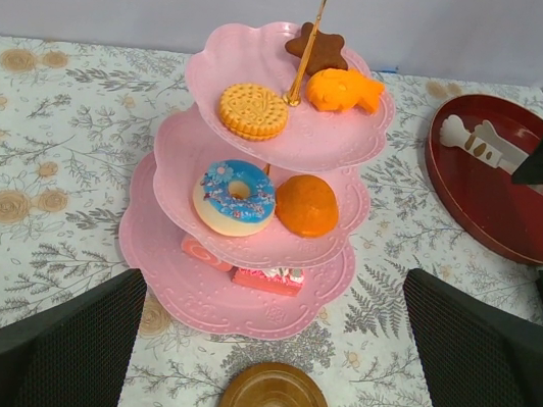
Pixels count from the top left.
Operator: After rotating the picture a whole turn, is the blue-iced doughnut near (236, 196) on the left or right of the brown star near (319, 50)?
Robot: Left.
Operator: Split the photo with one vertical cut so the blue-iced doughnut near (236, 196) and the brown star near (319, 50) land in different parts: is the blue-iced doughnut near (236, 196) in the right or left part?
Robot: Left.
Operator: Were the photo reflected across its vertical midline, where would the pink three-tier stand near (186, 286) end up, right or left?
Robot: Right.
